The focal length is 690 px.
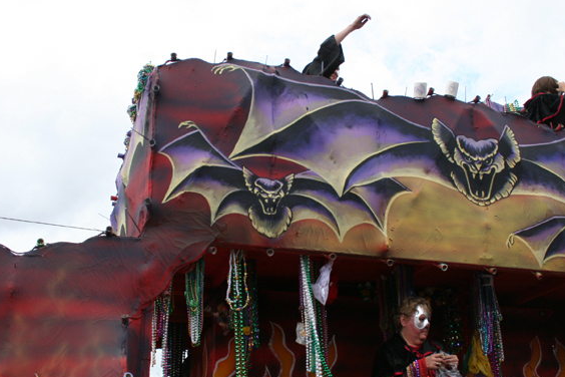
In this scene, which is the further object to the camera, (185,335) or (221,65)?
(185,335)

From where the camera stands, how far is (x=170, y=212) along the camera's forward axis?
19.1 feet

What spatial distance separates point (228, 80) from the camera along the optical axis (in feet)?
20.6

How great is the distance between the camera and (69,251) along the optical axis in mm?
5473

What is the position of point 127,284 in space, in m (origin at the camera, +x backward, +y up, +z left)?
(-5.49, -0.77, 1.24)

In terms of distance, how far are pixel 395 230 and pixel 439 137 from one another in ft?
3.59

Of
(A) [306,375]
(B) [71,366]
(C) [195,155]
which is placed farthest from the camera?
(A) [306,375]

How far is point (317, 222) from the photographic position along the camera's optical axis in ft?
20.0

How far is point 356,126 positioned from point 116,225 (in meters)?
2.90

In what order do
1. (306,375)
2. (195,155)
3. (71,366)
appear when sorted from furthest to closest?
(306,375) → (195,155) → (71,366)

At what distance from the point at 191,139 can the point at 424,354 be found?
114 inches

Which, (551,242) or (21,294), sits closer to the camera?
(21,294)

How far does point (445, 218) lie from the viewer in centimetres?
649

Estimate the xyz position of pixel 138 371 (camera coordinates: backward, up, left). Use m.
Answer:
(-5.69, -1.52, 1.20)

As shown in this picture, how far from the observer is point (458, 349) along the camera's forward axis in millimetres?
7506

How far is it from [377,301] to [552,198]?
2.14 m

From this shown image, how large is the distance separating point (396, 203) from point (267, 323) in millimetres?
2064

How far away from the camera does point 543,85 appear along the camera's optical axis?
7781mm

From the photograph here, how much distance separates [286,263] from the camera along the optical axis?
6659 mm

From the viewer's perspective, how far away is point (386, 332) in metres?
7.01

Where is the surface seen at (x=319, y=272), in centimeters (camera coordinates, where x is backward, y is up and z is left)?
(-646, -79, -35)

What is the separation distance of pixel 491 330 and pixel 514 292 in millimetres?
1034

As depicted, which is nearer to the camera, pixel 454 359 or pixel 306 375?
pixel 454 359
